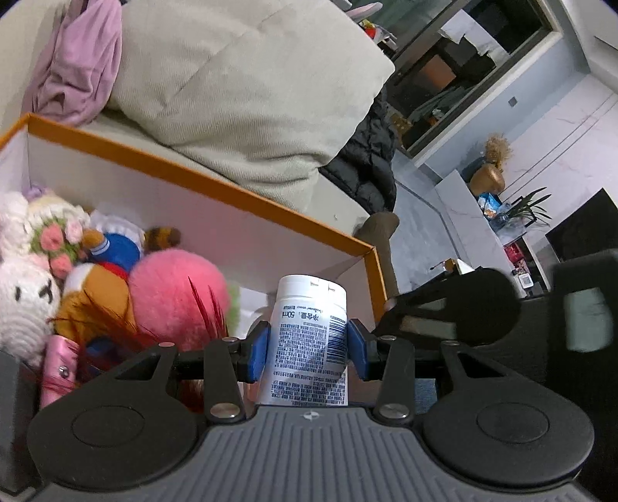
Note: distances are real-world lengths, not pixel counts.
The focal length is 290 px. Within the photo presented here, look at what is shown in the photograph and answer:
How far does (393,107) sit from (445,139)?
2.878 feet

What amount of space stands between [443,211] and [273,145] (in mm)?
2187

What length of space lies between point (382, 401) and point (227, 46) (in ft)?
1.27

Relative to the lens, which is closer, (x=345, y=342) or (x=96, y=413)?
(x=96, y=413)

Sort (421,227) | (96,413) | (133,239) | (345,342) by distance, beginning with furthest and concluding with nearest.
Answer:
(421,227) > (133,239) > (345,342) > (96,413)

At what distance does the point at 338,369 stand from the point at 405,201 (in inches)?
73.46

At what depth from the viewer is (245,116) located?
1.015ft

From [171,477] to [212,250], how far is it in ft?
0.63

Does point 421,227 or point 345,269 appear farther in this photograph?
point 421,227

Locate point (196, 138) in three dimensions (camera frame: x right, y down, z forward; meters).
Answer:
(-0.138, -0.149, 0.303)

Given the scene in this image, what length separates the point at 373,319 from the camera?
0.21 meters

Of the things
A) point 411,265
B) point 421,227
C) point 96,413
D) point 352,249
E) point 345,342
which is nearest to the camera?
point 96,413

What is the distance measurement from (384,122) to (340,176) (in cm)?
20.5

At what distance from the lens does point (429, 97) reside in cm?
257.7

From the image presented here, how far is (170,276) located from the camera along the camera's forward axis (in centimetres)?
15.9

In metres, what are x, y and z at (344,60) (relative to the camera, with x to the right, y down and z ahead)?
(0.051, -0.319, 0.370)

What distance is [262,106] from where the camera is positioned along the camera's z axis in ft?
1.02

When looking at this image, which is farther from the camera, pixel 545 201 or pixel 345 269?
pixel 545 201

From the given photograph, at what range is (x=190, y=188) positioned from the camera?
17.1cm

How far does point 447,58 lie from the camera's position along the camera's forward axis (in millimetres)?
2160

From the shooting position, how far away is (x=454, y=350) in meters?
0.09

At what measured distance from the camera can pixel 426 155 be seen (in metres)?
2.30

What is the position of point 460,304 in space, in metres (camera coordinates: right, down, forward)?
(0.080, 0.023, 0.140)
